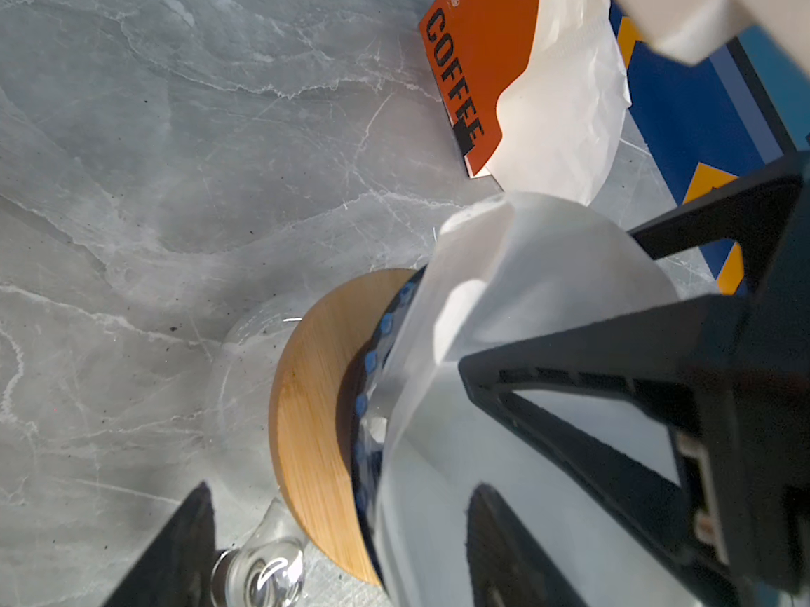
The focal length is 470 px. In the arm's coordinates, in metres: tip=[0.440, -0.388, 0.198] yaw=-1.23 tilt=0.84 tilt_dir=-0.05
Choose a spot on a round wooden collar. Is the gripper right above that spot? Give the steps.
Round wooden collar: pixel (307, 415)
Where the gripper would land: (207, 441)
Error right in the image ~ 0.013 m
Error up in the image ~ 0.017 m
Image right, in the arm's axes = (cos(yaw), sin(yaw)) = (cos(-1.23), sin(-1.23)) = (0.334, -0.942)
Image up, in the arm's axes = (-sin(yaw), cos(yaw)) = (0.942, 0.334)
Move = error right * image right + error up * image up = 0.013 * (0.334, -0.942) + 0.017 * (0.942, 0.334) = (0.020, -0.007) m
Target = tip + move = (0.440, -0.388) + (0.020, -0.007) = (0.460, -0.395) m
Distance to move = sqrt(0.020**2 + (-0.007)**2) = 0.021 m
Lined up (within 0.02 m)? 0.021 >= 0.02, so no
